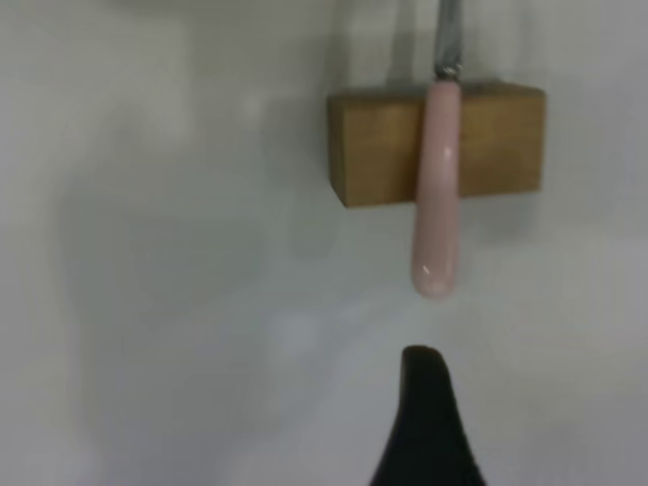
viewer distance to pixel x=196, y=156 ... 226 millimetres
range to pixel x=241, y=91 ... 221 millimetres
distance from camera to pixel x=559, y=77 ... 236 millimetres
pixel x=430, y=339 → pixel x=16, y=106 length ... 180 millimetres
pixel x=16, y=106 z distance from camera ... 212 millimetres
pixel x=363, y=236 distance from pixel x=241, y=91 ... 72 millimetres
